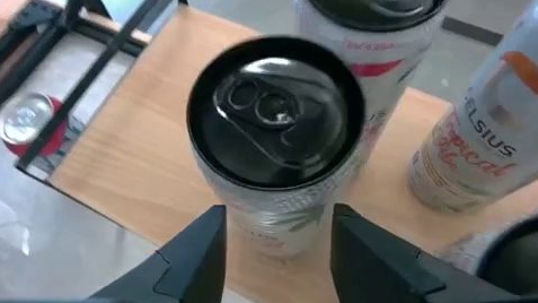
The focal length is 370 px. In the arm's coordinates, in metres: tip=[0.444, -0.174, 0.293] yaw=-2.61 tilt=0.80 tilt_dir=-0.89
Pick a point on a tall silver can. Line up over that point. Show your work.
Tall silver can: pixel (274, 130)
Where the gripper would land: (298, 285)
Error right in the picture: about -0.001 m
Error up in the picture: about 0.025 m
Picture right, in the arm's axes = (cos(yaw), sin(yaw)) = (cos(-2.61), sin(-2.61)) = (-0.862, -0.507)
Picture up, in the arm's axes = (-sin(yaw), cos(yaw)) = (0.507, -0.862)
Move = error right * picture right + error up * picture up = -0.001 * (-0.862, -0.507) + 0.025 * (0.507, -0.862) = (0.014, -0.021) m
New position = tip + move = (0.444, -0.174) + (0.014, -0.021) = (0.458, -0.195) m
Distance to move = sqrt(0.014^2 + (-0.021)^2) = 0.025 m
Lined up to begin with (within 0.02 m)? 0.025 >= 0.02, so no
